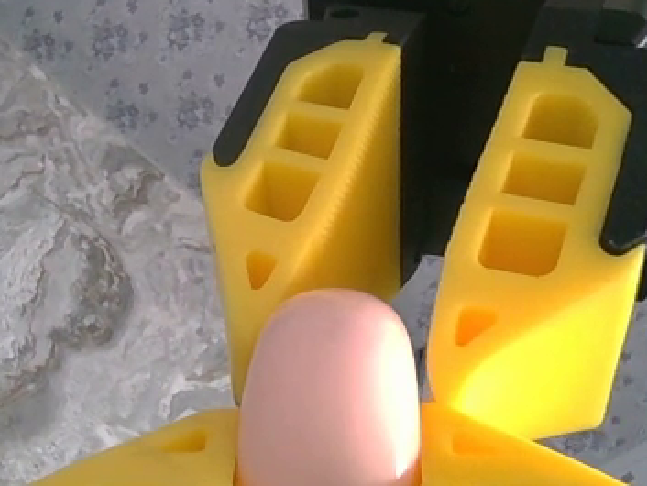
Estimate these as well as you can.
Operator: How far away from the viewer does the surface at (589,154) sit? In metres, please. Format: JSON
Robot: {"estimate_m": 0.107}
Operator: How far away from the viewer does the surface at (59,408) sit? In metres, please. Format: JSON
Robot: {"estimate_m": 0.471}
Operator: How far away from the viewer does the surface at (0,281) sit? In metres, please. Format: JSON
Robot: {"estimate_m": 0.499}
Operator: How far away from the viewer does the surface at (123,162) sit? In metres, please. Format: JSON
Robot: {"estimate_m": 0.669}
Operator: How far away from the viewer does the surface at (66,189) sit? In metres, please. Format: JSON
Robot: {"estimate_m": 0.596}
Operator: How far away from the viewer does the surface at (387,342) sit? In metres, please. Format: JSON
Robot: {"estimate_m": 0.073}
